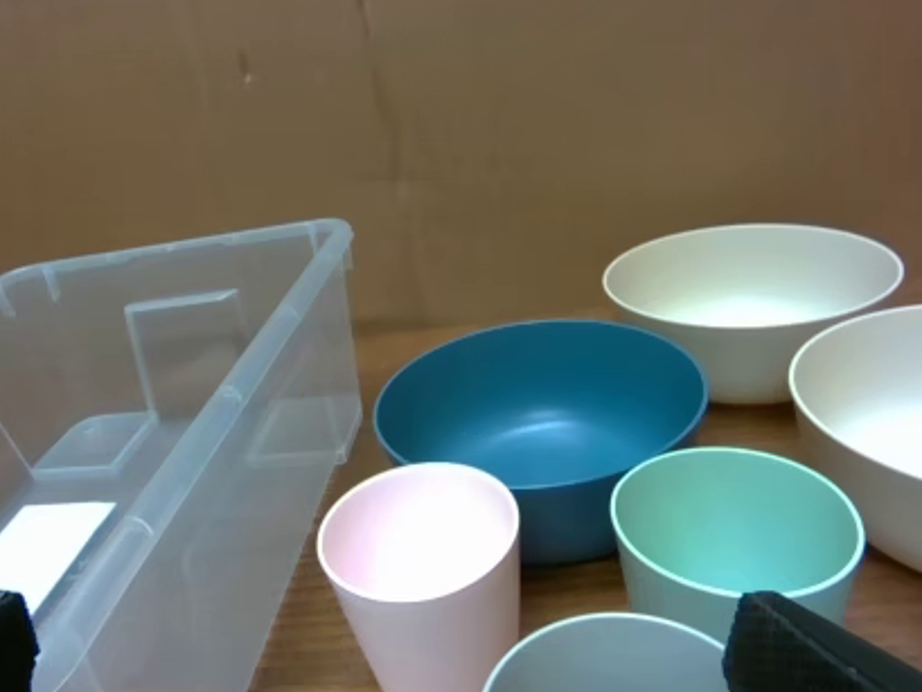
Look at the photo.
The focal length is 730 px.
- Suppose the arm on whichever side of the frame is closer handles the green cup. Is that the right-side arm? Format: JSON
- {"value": "yes"}
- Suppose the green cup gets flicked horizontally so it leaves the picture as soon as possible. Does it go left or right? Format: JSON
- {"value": "right"}
